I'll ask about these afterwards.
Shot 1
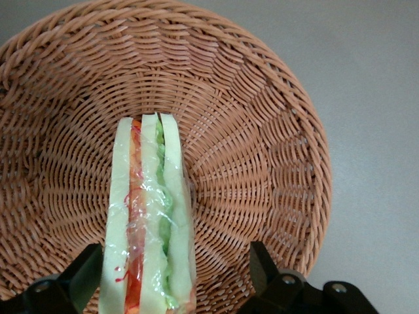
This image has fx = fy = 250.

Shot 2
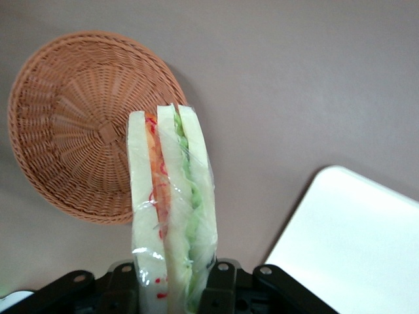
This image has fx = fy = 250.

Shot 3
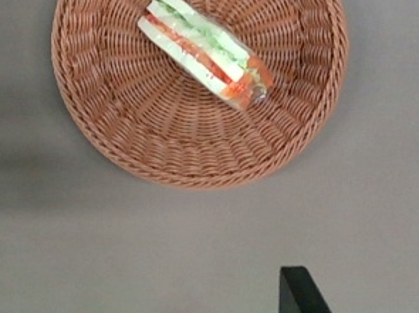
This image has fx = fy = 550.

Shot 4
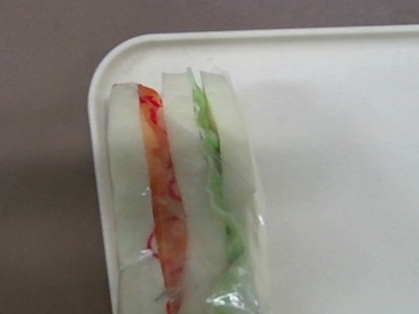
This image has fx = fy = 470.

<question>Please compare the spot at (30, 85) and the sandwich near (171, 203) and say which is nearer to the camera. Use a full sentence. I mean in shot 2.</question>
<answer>Checking the spot at (30, 85) against the sandwich near (171, 203), the one with less depth is the sandwich near (171, 203).</answer>
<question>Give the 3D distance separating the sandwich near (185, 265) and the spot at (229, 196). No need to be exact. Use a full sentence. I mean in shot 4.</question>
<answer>In the real scene, the sandwich near (185, 265) and the spot at (229, 196) are separated by 2 cm, point to point.</answer>
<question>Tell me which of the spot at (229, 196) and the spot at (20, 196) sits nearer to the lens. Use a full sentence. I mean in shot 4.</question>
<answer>Of the two, the spot at (229, 196) and the spot at (20, 196), the one nearest the camera is the spot at (229, 196).</answer>
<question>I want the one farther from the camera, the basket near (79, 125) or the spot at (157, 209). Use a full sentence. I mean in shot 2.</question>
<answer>Seen from the camera, of the basket near (79, 125) and the spot at (157, 209) the further one is the basket near (79, 125).</answer>
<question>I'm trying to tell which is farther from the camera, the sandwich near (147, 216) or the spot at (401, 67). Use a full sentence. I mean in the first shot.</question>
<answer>Between the sandwich near (147, 216) and the spot at (401, 67), the object deeper in the scene is the spot at (401, 67).</answer>
